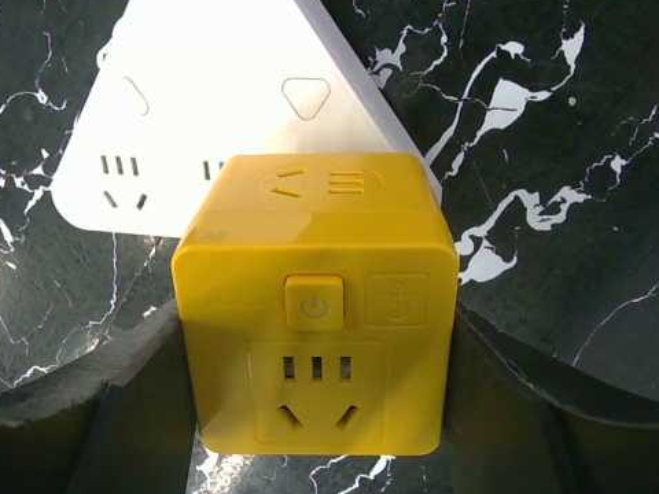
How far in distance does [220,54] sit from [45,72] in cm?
11.2

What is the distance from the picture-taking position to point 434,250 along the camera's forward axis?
10.6 cm

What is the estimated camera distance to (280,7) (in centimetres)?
16.1

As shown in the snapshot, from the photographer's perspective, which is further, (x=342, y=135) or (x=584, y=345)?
(x=584, y=345)

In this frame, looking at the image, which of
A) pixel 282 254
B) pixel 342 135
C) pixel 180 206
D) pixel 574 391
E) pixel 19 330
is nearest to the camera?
pixel 574 391

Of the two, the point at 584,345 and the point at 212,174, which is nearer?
the point at 212,174

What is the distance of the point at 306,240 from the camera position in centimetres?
10.7

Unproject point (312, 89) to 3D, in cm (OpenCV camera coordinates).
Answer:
(-0.6, -5.0, 17.1)

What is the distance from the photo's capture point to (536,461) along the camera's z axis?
0.248 feet

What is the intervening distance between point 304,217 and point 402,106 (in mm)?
106

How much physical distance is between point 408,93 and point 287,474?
0.601 ft

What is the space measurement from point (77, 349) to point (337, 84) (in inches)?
7.60

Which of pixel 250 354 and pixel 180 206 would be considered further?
pixel 180 206

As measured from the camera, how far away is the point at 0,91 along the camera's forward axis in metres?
0.24

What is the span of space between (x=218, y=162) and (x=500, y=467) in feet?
0.45

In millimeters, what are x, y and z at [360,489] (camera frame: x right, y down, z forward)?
(14, 113, 253)

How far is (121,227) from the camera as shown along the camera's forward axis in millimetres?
211

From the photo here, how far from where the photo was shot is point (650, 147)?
0.625ft

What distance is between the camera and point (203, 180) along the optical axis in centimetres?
19.4

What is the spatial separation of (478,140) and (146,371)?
0.15 metres

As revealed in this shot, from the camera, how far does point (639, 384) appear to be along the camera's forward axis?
21.2 cm

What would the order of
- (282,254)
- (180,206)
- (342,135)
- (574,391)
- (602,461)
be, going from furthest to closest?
(180,206)
(342,135)
(282,254)
(574,391)
(602,461)

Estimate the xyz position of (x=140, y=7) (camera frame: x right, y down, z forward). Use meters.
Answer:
(-0.062, -0.078, 0.172)
